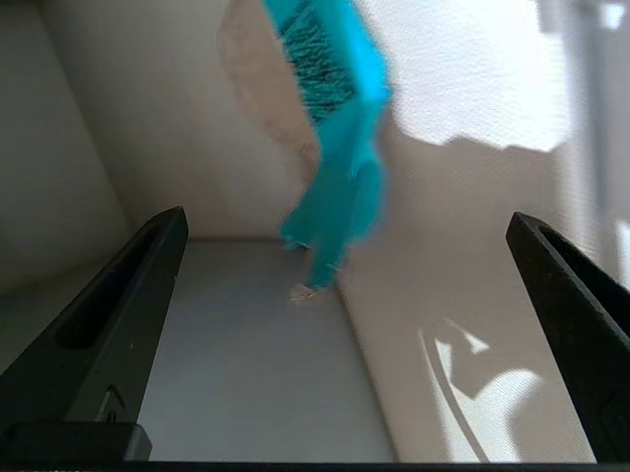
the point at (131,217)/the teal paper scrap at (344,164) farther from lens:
The point at (131,217)
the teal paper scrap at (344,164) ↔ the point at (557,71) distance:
79 mm
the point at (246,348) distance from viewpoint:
192 mm
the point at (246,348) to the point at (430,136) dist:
119 mm
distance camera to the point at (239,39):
218 mm
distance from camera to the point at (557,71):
130 mm
